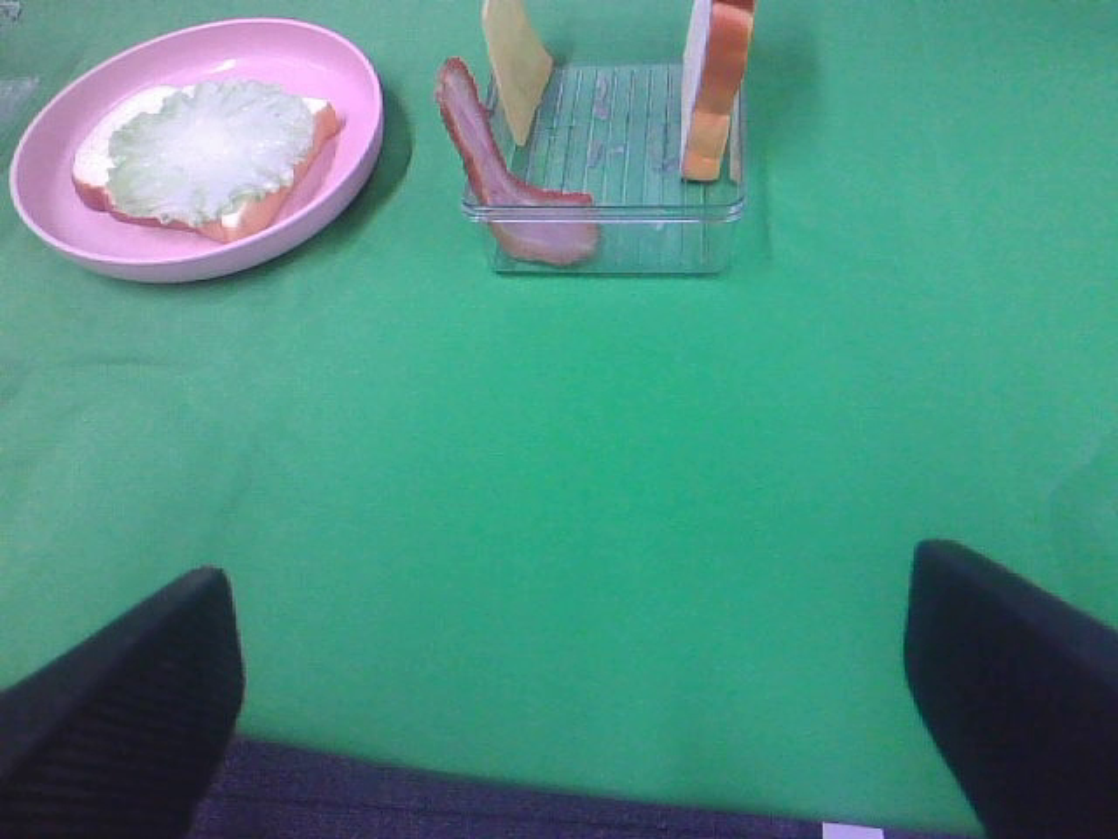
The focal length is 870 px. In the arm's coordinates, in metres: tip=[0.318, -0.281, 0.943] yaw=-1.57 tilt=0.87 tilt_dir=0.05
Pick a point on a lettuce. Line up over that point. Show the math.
Lettuce: pixel (210, 144)
Going straight down, the gripper lands at: (577, 775)
Gap right in the picture ≈ -0.198 m
Gap up in the picture ≈ 0.323 m
Picture right, in the arm's axes = (cos(yaw), sin(yaw)) = (cos(-1.57), sin(-1.57)) = (0.001, -1.000)
Picture up, in the arm's axes = (-sin(yaw), cos(yaw)) = (1.000, 0.001)
Move = gap right × picture right + gap up × picture up = -0.198 × (0.001, -1.000) + 0.323 × (1.000, 0.001) = (0.323, 0.198) m
Target = tip + move = (0.318, -0.281) + (0.323, 0.198) = (0.641, -0.083) m
Distance to move = √(0.323² + 0.198²) = 0.379 m
Lined up before the move (within 0.02 m)? 0.379 ≥ 0.02, so no
